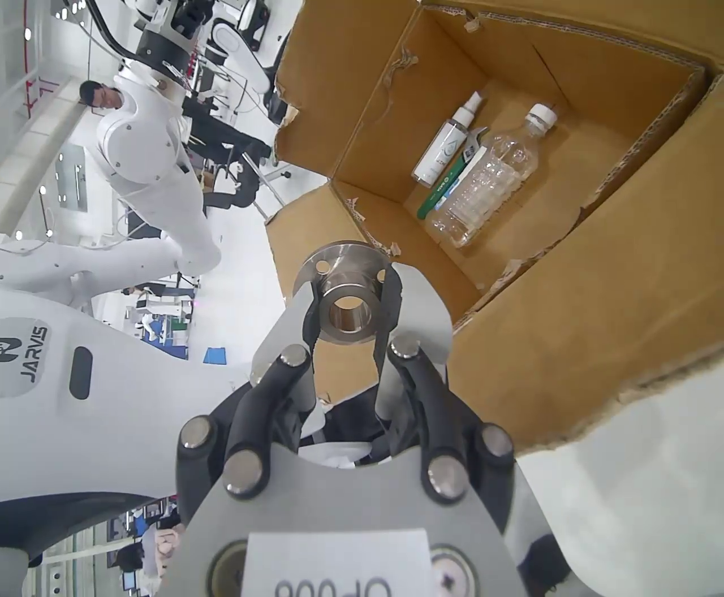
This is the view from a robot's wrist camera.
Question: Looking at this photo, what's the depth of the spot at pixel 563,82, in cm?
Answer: 22.8 centimetres

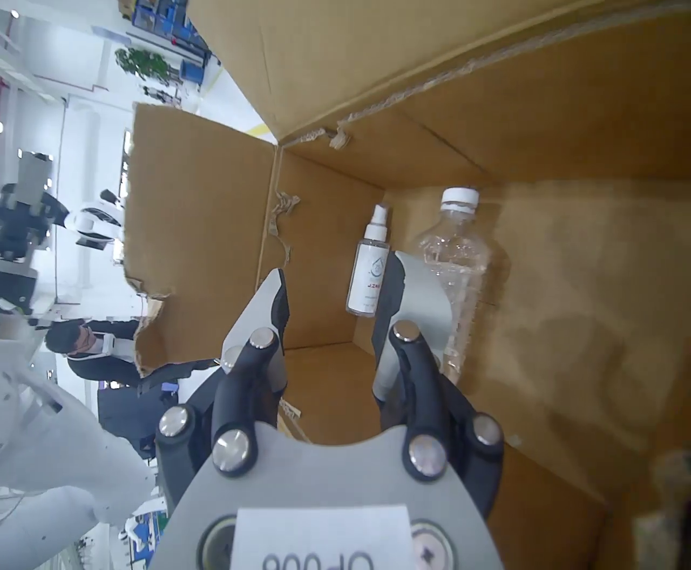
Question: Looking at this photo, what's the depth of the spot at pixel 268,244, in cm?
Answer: 26.7 centimetres

